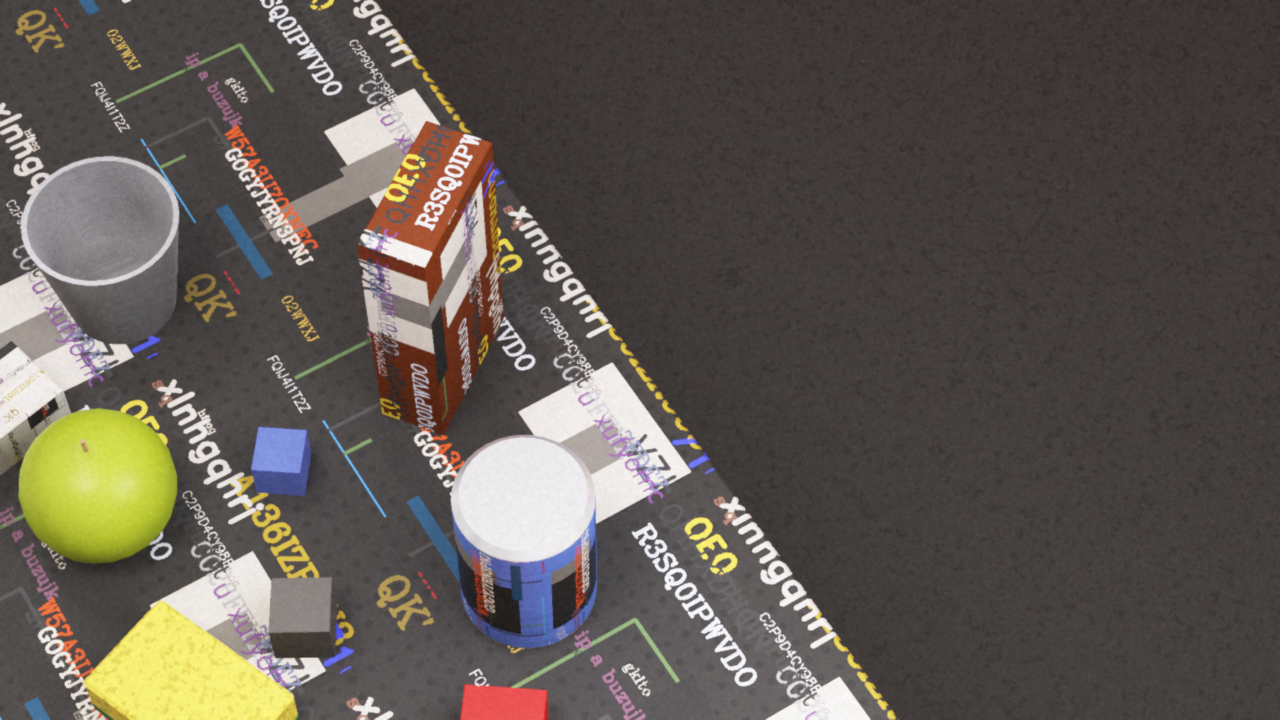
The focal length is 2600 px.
If you measured straight from the point at (x=321, y=50) to the sponge near (x=182, y=676) with a ruler, what would you get? Answer in a sentence. The actual distance between the point at (x=321, y=50) and the sponge near (x=182, y=676) is close to 44 centimeters.
What is the range offset of the point at (x=961, y=82) behind the can near (x=525, y=540)? Answer in a sentence. From the viewpoint, the point at (x=961, y=82) is farther than the can near (x=525, y=540) by approximately 133 centimeters.
For this image, determine the depth of the point at (x=321, y=50). Answer in a sentence. The distance between the lens and the point at (x=321, y=50) is 162 centimeters.
Depth of the block near (x=281, y=461) from the viewer? Answer in a sentence. The range from the camera to the block near (x=281, y=461) is 143 centimeters.
Could you work out the distance between the can near (x=525, y=540) and the point at (x=383, y=315)? Answer in a sentence. Measured point to point, the can near (x=525, y=540) and the point at (x=383, y=315) are 16 centimeters apart.
Distance from the block near (x=281, y=461) to the box near (x=433, y=276)? Answer in a sentence. Measured in 3D, the distance from the box near (x=433, y=276) to the block near (x=281, y=461) is 16 centimeters.
